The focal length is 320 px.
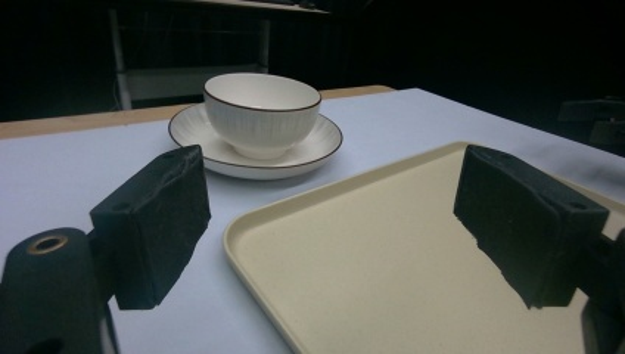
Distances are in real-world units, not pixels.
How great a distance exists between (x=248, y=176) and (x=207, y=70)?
5.333 feet

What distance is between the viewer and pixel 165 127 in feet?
1.289

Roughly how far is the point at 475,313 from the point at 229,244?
0.165 m

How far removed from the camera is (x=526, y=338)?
18.8 centimetres

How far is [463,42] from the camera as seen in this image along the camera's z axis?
91.8 centimetres

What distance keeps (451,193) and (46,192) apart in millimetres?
364

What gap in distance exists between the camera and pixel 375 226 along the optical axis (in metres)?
0.264

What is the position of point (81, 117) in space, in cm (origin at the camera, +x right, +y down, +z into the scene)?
(-31.1, -8.0, 42.9)

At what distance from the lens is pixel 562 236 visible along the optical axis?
2.56 inches

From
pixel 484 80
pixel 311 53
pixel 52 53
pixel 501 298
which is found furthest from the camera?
pixel 311 53

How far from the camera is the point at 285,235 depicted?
240mm

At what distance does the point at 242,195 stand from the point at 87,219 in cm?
11.5

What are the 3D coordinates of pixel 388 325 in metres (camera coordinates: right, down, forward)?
(0.045, 0.086, 0.184)

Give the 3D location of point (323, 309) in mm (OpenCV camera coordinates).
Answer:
(7, 78, 188)

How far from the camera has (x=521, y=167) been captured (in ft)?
0.272

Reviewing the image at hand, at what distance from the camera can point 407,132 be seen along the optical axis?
1.574 ft

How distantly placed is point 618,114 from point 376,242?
0.363 m

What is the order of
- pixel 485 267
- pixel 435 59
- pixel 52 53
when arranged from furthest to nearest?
pixel 52 53, pixel 435 59, pixel 485 267

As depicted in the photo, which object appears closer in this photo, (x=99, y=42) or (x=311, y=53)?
(x=99, y=42)

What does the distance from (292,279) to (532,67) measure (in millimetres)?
839

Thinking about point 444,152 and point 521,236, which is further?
point 444,152

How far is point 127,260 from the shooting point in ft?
0.221

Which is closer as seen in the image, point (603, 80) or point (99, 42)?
point (603, 80)
